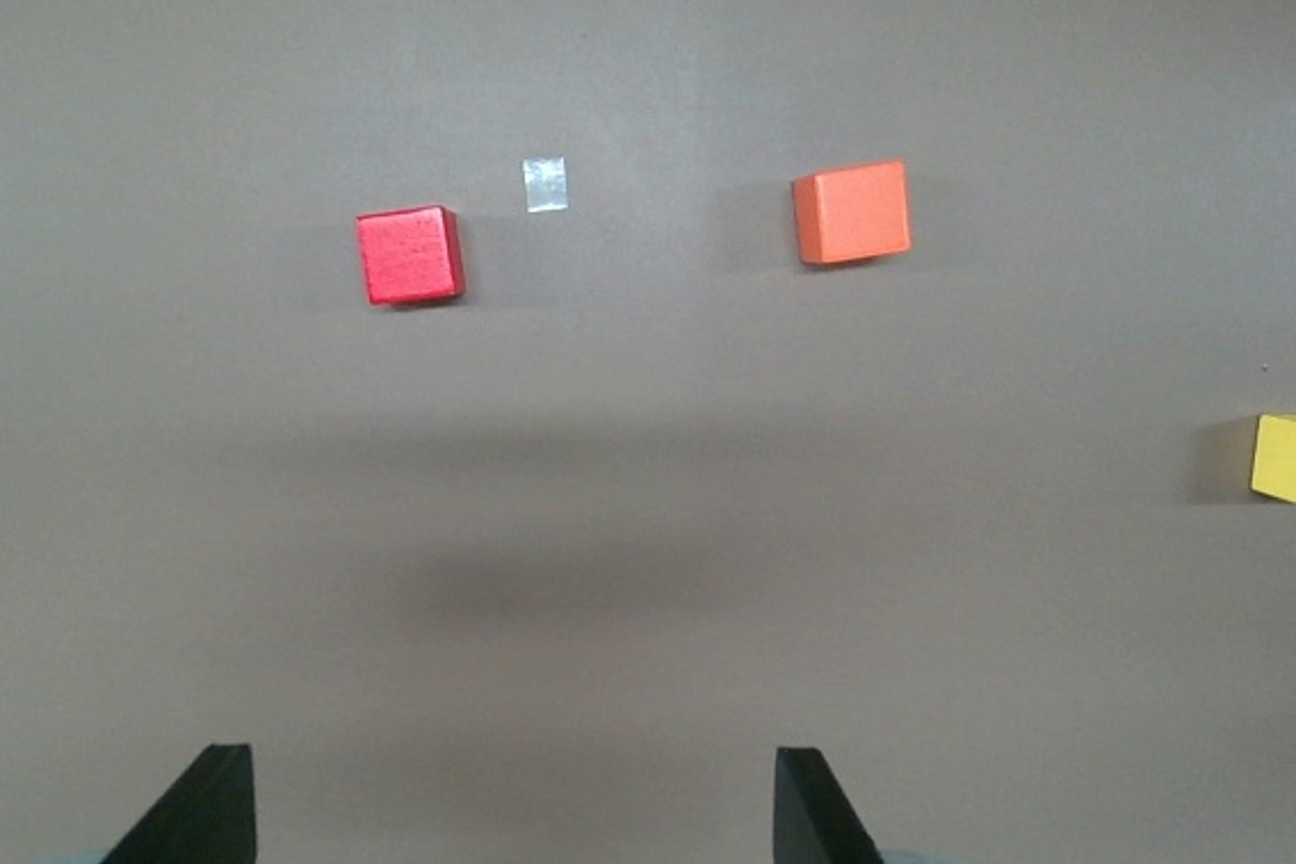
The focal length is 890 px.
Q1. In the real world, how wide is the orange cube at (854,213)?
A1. 62 millimetres

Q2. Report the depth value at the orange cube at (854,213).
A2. 483 millimetres

